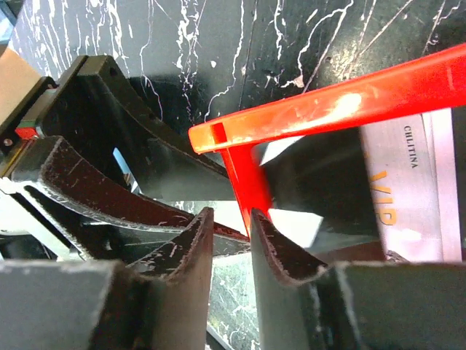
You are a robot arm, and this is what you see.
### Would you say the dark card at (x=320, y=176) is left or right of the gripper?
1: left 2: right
2

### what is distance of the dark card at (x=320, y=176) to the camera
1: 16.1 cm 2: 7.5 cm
1

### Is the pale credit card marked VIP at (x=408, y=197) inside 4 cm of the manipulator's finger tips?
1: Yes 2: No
2

